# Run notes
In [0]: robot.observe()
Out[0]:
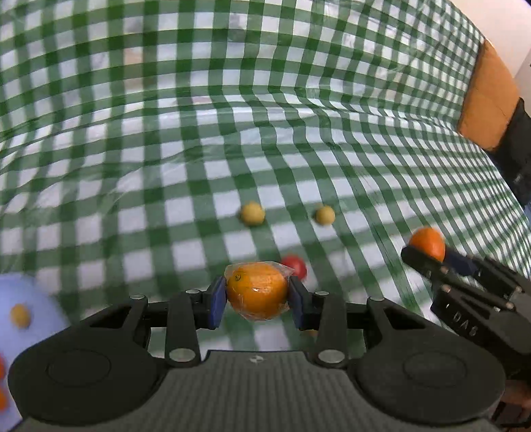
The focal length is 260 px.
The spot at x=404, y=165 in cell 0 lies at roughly 46.5 cm from the camera.
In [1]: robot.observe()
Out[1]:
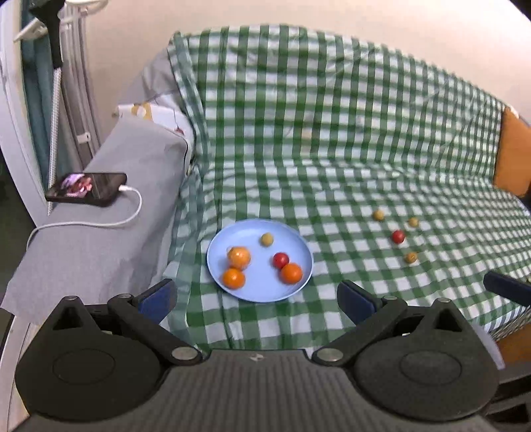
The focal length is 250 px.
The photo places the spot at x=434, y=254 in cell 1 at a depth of 48.8 cm.
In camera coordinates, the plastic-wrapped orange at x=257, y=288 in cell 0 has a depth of 12.2 cm.
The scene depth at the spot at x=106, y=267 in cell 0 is 23.4 cm.
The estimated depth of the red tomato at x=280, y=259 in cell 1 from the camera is 44.1 cm.
